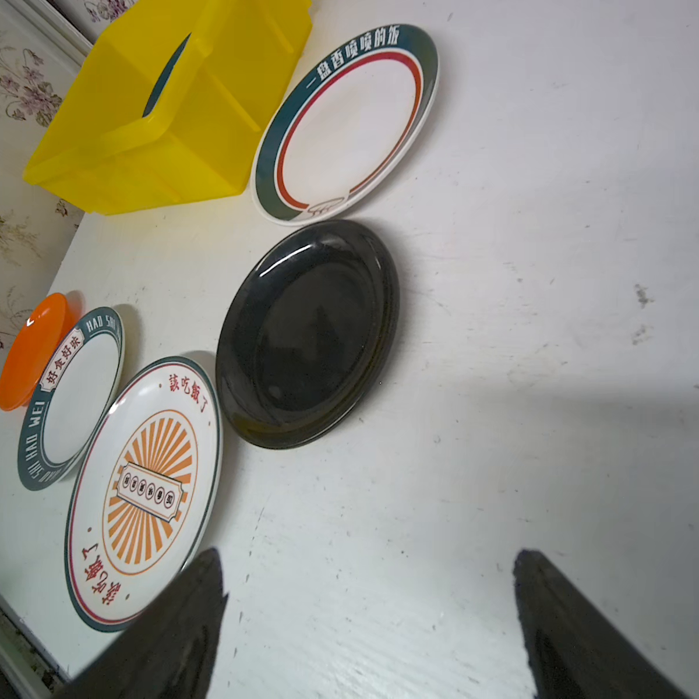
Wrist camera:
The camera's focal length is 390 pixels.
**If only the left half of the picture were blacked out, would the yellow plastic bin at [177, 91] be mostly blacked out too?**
Yes

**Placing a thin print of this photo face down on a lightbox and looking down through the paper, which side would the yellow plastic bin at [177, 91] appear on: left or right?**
Right

